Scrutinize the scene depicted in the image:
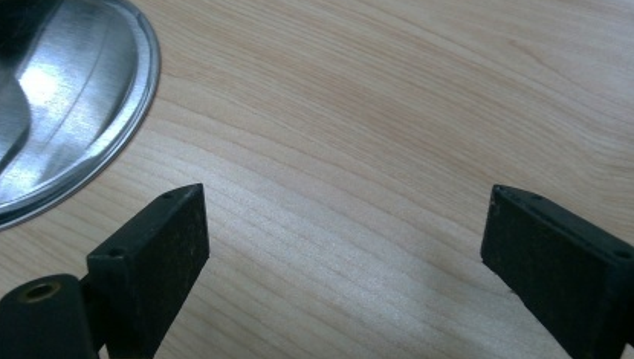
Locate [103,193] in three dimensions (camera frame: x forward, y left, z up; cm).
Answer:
(13.4, 8.7, -0.6)

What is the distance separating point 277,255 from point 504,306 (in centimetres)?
8.0

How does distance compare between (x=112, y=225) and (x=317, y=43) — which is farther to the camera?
(x=317, y=43)

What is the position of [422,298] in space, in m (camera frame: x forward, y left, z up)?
(0.114, -0.036, -0.041)

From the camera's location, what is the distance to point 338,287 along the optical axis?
0.116m

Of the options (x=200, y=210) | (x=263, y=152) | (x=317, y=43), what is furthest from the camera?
(x=317, y=43)

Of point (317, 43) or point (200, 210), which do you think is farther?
point (317, 43)

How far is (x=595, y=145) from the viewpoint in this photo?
13.5 centimetres

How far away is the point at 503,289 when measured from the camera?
0.374 feet

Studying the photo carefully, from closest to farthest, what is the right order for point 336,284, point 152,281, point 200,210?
point 152,281 → point 200,210 → point 336,284

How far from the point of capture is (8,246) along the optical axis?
0.413ft

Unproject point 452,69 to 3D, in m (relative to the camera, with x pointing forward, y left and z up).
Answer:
(0.153, -0.063, 0.051)

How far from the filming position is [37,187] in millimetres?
134

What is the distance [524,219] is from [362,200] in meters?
0.060

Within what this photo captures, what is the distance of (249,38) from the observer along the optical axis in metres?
0.165

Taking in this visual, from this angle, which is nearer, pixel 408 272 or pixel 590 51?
pixel 408 272

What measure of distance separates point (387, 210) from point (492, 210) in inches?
1.69

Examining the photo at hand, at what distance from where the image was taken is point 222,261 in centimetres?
12.1

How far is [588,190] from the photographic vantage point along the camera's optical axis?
0.418 feet

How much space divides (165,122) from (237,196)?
5.0 centimetres

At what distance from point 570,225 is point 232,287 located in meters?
0.100

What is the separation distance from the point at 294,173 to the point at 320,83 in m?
0.047

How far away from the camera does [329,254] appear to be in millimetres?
121
